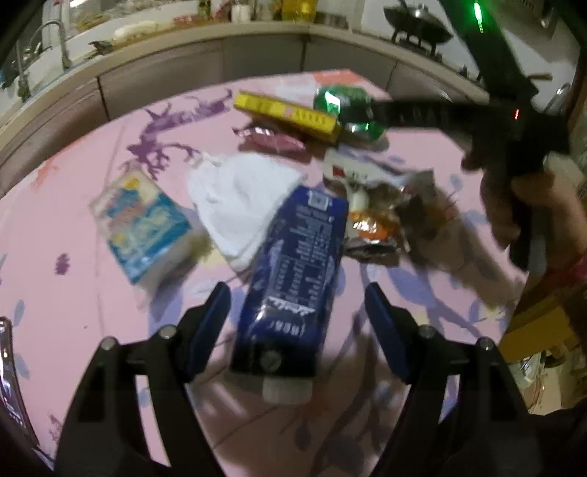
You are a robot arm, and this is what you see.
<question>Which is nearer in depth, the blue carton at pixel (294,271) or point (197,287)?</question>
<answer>the blue carton at pixel (294,271)</answer>
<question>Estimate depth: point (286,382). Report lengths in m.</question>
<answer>It's about 0.094 m away.</answer>
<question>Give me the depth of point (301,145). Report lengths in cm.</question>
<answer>Close to 22.2 cm.</answer>
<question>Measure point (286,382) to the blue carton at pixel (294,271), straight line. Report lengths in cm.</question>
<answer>5.8 cm</answer>
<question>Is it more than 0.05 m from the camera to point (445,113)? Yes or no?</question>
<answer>Yes.</answer>
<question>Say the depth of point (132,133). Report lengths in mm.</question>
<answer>It's 250 mm away.</answer>
